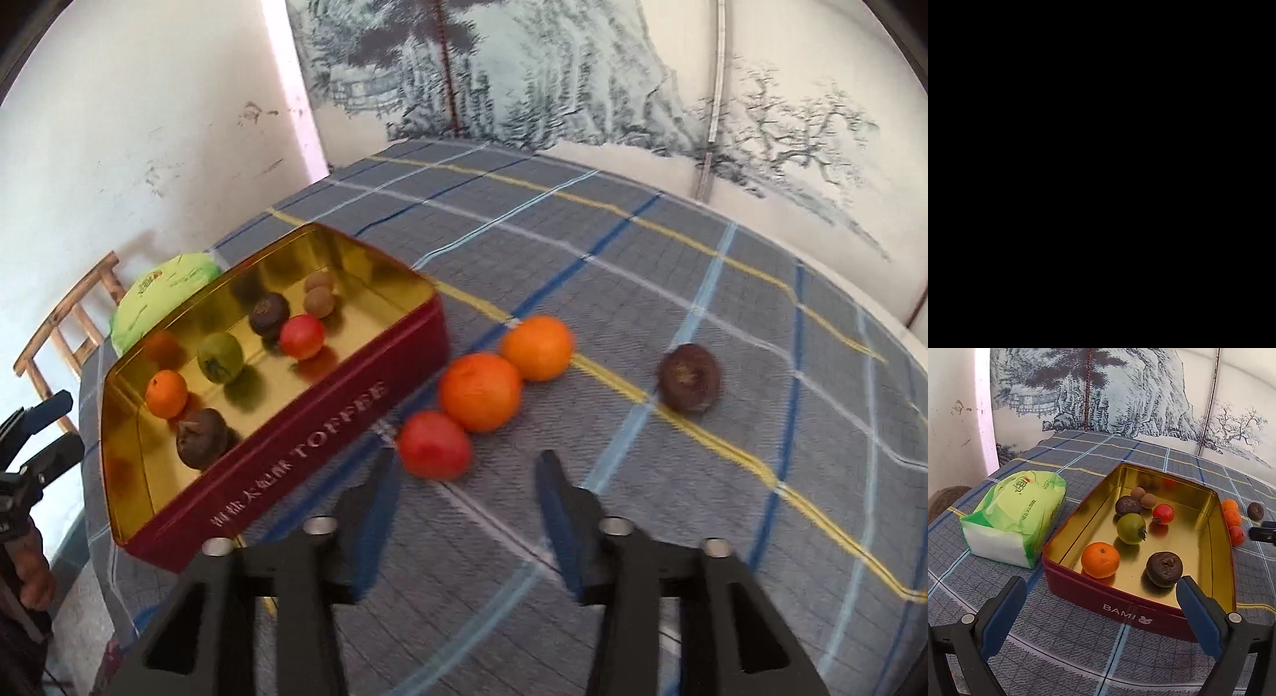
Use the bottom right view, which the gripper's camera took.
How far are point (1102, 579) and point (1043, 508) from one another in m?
0.10

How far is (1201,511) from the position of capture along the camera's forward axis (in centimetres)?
30.5

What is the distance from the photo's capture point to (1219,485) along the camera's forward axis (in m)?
0.42

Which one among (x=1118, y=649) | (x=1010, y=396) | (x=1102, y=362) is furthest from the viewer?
(x=1010, y=396)

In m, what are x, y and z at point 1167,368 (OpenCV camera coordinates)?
(0.243, -0.573, 0.520)

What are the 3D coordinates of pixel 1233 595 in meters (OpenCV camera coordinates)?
(0.115, 0.064, 0.130)

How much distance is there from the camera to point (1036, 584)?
0.597ft

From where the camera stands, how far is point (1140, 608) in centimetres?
13.2

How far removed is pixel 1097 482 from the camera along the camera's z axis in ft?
1.17

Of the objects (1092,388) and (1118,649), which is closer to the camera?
(1118,649)

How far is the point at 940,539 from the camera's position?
8.12 inches

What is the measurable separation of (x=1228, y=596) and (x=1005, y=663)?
0.20m

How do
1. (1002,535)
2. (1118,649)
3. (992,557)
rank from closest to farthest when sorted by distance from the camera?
(1118,649) < (1002,535) < (992,557)

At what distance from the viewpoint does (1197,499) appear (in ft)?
0.98

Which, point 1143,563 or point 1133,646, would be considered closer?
point 1133,646

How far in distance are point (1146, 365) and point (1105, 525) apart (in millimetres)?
664

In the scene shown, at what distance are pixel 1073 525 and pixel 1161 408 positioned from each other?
0.67 meters

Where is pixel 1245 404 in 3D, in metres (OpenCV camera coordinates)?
(0.581, -0.477, 0.505)

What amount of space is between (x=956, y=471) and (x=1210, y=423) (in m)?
1.15

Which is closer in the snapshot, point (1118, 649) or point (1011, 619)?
point (1011, 619)

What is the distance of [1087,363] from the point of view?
0.55 m

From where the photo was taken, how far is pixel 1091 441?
57.6 cm

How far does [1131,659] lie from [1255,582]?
20.2 cm
